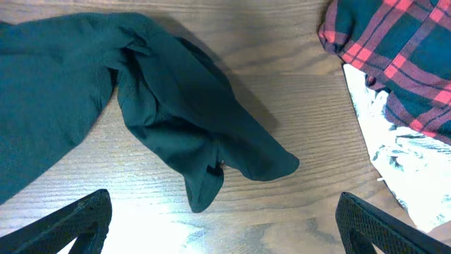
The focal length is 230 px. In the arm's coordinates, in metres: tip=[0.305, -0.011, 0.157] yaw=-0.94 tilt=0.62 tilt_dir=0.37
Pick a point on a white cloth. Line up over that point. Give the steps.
White cloth: at (409, 156)
Spot straight below the gripper: (198, 181)
Gap right in the image ≈ 0.240 m
Gap up in the image ≈ 0.028 m
Image right, in the arm's axes = (cos(yaw), sin(yaw)) = (cos(-0.94), sin(-0.94)) = (0.590, -0.808)
Image up, in the arm's axes = (-sin(yaw), cos(yaw)) = (0.808, 0.590)
Move = gap right · image right + gap up · image up = 0.240 · (0.590, -0.808) + 0.028 · (0.808, 0.590) = (0.164, -0.177) m
New position = tip + move = (0.305, -0.011) + (0.164, -0.177) = (0.469, -0.188) m
Distance to move = √(0.164² + (-0.177)²) = 0.241 m
Already lined up (within 0.02 m)? 0.241 ≥ 0.02, so no
